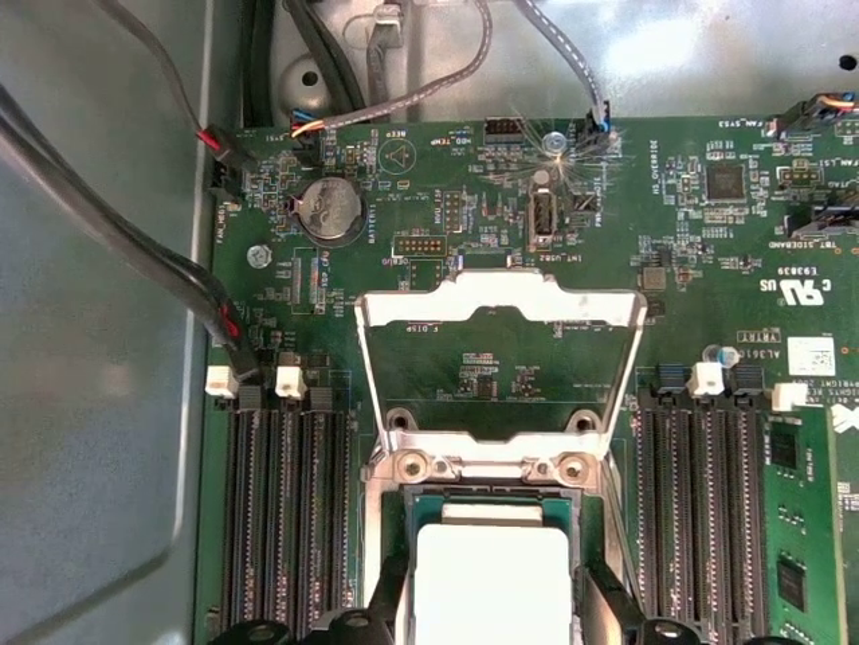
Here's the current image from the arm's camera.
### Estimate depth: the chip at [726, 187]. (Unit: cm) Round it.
16 centimeters

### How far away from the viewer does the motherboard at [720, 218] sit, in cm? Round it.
16 centimeters

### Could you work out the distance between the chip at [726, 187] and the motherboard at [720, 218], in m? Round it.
0.01 meters

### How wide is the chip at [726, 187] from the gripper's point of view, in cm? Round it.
1 centimeter

